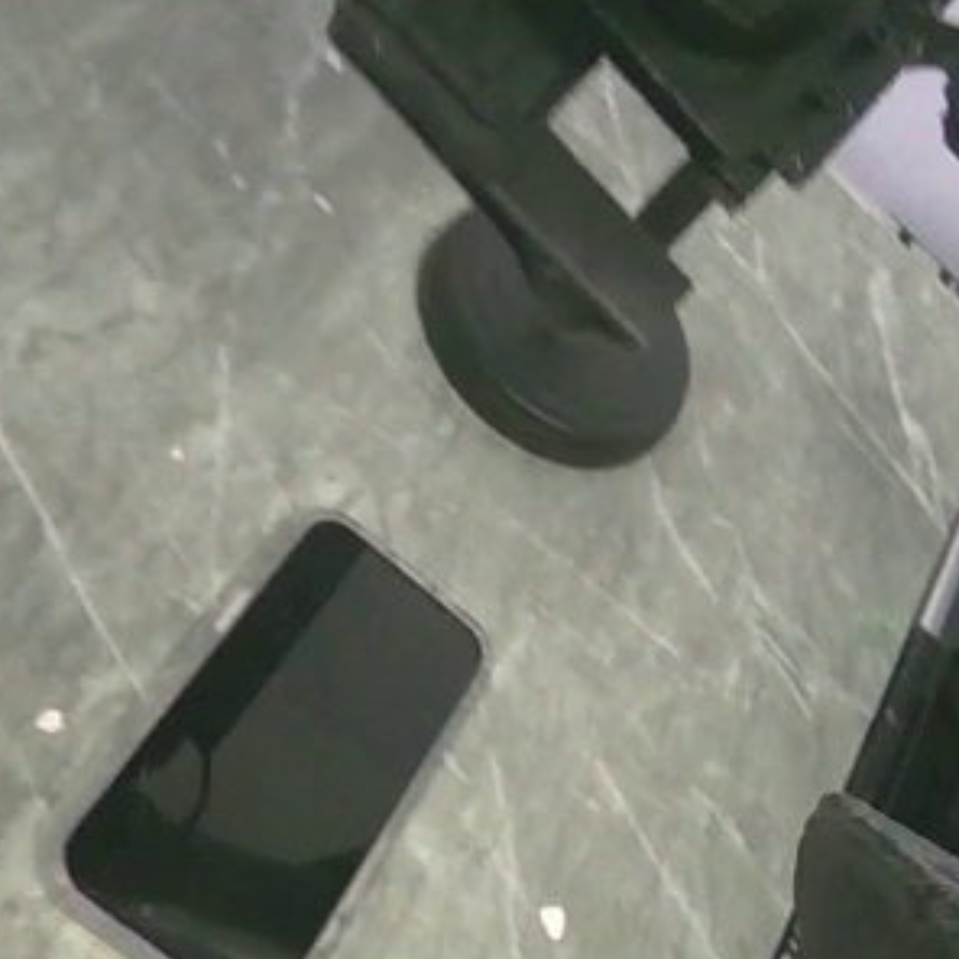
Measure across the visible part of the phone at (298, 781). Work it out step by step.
Real span ≈ 6.9 cm
Opposite edges: (181, 691), (378, 843)
Span in the image = √((378 - 181)² + (843 - 691)²) = 249 px
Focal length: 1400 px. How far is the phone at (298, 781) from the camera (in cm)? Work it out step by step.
Depth = focal length · real span / span in the image = 1400 · 6.9 / 249 = 38.8 cm
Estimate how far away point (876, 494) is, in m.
0.587
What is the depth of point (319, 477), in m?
0.449
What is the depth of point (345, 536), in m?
0.431
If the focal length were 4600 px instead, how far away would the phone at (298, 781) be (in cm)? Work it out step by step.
Depth = focal length · real span / span in the image = 4600 · 6.9 / 249 = 127.5 cm
